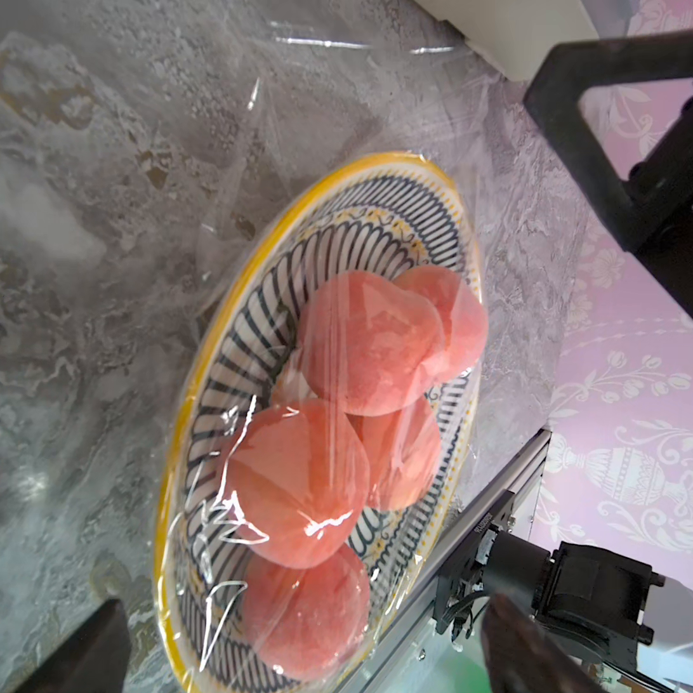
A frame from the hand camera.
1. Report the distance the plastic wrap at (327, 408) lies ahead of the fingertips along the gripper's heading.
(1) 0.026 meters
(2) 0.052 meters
(2) 0.052 meters
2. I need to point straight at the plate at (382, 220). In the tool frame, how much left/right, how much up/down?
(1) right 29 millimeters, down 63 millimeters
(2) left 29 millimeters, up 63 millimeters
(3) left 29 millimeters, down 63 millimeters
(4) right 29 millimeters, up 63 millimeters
(4) right 29 millimeters, up 63 millimeters
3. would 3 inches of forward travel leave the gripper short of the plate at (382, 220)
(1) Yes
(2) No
(1) Yes
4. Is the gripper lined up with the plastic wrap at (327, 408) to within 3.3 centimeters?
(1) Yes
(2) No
(1) Yes
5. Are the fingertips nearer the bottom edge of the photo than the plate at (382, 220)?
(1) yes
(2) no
(1) yes
